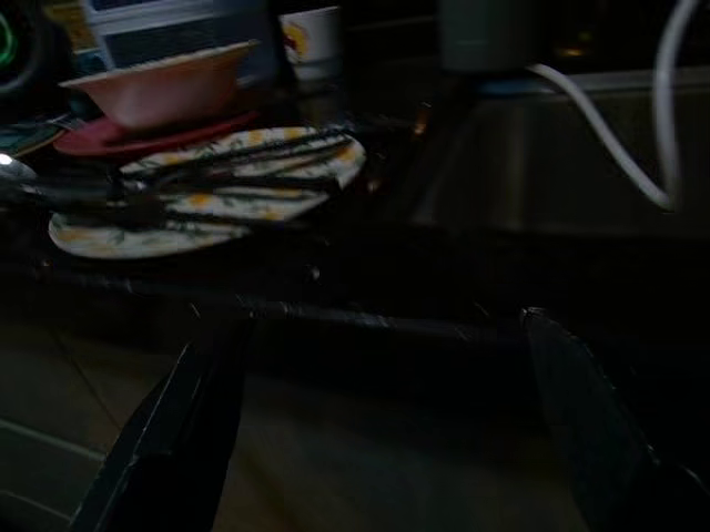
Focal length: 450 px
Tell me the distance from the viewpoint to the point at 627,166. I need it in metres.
Around 0.449 m.
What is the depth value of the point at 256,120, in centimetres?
Somewhere near 42.6 cm.
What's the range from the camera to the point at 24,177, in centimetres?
The point at 24,177 sits about 30.2 cm away.
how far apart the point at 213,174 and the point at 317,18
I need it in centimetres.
Straight line: 37.9 cm.
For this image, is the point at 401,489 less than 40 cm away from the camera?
yep
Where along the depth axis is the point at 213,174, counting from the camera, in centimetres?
It's about 29.0 cm away.
